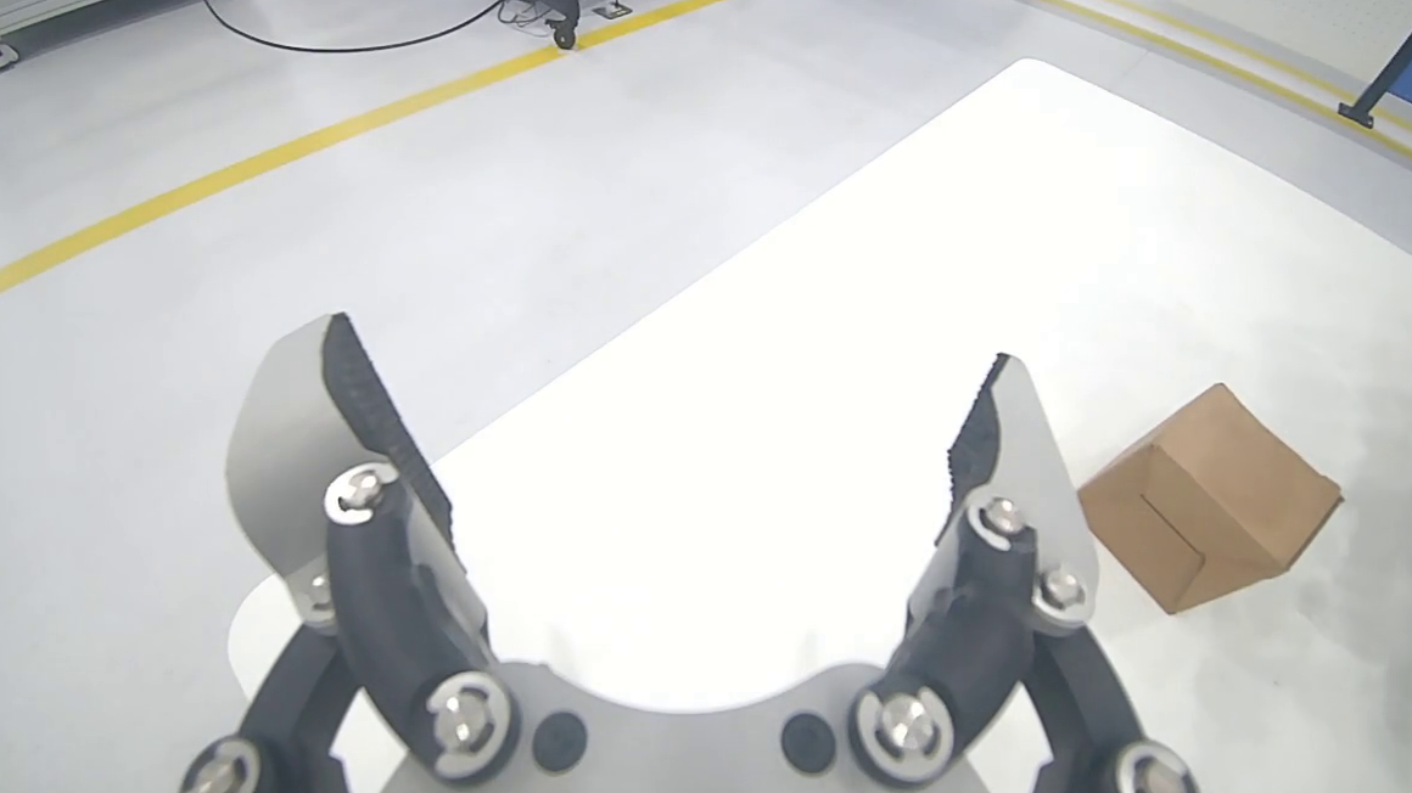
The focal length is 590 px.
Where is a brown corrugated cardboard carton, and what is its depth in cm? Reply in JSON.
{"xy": [1206, 507], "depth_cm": 28.3}
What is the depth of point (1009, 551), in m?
0.079
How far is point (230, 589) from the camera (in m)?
0.835
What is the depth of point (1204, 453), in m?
0.295
